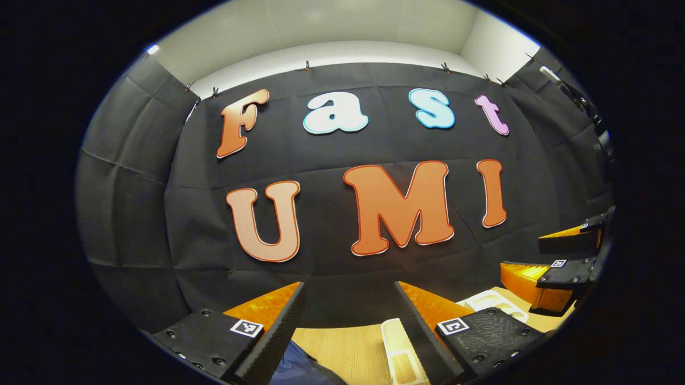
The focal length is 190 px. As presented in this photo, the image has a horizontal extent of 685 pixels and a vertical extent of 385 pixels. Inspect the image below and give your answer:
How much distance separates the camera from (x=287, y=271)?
1.958 ft

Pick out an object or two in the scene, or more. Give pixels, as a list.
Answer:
- blue bag (304,378)
- worktop (352,347)

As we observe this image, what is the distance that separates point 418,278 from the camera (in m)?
0.577

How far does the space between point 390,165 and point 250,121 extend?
1.973ft

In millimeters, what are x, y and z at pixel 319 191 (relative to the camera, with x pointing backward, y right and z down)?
(-608, -77, -2)

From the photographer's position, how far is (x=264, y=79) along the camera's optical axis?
0.692 m

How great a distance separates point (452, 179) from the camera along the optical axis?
0.576 meters

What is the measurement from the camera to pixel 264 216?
61.3 centimetres

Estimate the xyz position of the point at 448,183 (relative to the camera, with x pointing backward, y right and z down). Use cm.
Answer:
(-57.9, 38.5, -4.2)

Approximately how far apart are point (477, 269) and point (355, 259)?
513 mm

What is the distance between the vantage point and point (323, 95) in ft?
2.131

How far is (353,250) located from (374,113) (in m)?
0.577

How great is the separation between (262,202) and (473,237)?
31.96 inches

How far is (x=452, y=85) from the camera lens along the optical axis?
637 millimetres

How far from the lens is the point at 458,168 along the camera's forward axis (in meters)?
0.576
